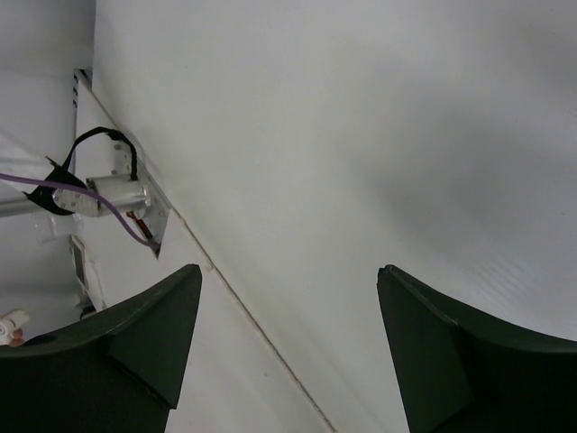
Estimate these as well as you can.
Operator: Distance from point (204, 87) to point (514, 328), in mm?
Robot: 439
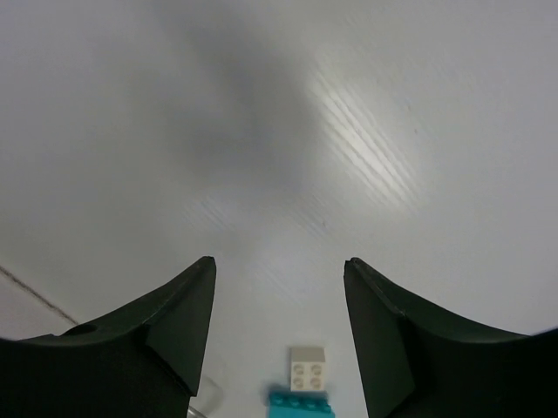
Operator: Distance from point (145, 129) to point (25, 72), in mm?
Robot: 89
